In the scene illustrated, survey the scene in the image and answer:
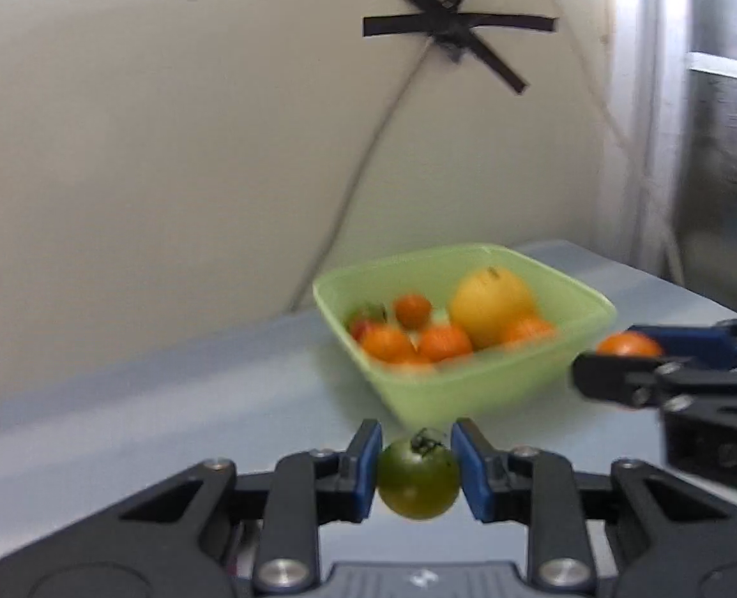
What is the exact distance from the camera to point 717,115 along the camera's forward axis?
1.411 ft

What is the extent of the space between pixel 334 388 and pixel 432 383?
0.334 ft

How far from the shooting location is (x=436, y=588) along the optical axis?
0.182ft

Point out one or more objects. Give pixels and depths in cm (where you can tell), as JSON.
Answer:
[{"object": "light green bowl", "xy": [468, 384], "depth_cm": 25.2}, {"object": "orange tomato", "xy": [630, 343]}, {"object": "striped blue-grey cloth", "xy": [124, 411], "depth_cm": 31.7}, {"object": "green tomato", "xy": [417, 478], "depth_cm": 12.8}, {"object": "big yellow fruit", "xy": [492, 305], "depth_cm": 31.4}]

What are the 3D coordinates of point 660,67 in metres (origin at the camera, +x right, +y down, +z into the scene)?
(0.358, -0.302, 0.469)

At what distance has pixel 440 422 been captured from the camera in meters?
0.273

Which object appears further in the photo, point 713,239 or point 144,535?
point 713,239

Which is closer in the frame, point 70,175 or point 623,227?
point 70,175

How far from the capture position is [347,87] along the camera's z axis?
38.8 centimetres

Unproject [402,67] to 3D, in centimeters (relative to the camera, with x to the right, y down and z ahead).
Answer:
(2.7, -21.3, 40.1)

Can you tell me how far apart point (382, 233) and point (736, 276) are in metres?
0.455

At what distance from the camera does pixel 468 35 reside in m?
0.405

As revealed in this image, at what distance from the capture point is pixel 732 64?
1.258 feet

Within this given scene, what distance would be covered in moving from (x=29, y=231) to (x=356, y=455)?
35.2 cm

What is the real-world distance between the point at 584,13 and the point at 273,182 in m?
0.419

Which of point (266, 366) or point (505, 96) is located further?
point (505, 96)

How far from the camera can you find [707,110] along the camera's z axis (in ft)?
1.440

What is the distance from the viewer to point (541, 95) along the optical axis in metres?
0.478
